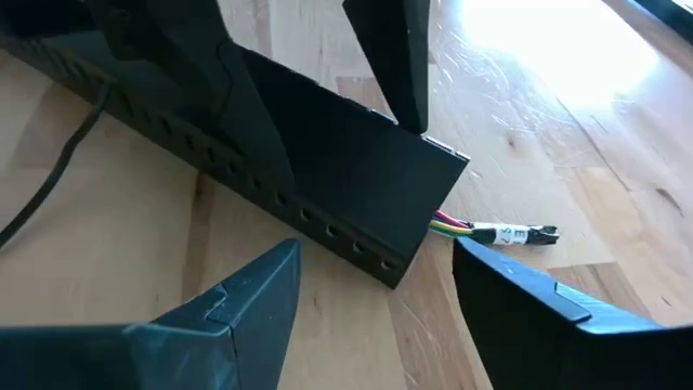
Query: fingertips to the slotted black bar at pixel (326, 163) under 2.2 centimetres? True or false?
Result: False
